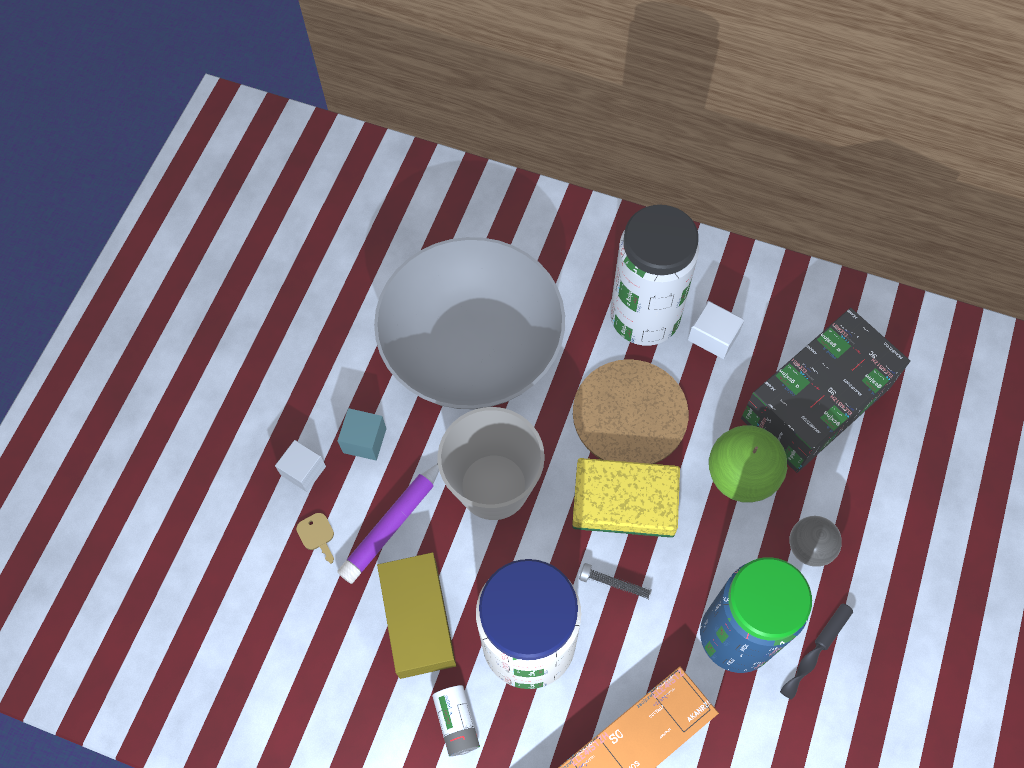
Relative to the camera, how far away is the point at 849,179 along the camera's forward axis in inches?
50.89

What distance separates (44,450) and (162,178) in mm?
299

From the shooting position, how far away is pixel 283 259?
1.091m

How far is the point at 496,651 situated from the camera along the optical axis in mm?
818

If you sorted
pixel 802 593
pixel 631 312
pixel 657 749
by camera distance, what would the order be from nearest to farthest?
pixel 802 593 < pixel 657 749 < pixel 631 312

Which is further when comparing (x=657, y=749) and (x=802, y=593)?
(x=657, y=749)

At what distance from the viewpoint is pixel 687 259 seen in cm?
91.5

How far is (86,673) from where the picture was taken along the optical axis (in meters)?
0.937

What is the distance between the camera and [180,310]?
1071 mm

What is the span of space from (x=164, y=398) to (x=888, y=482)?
65.9cm

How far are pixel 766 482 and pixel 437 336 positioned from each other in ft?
1.082

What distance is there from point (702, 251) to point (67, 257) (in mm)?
1379

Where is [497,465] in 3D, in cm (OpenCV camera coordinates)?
(-1.3, 7.3, 100.0)

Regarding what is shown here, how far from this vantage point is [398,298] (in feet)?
3.391

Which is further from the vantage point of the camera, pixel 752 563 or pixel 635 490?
pixel 635 490

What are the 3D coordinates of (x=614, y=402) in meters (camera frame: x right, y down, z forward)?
(0.093, 0.017, 1.022)

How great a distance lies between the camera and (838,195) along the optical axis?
4.350ft
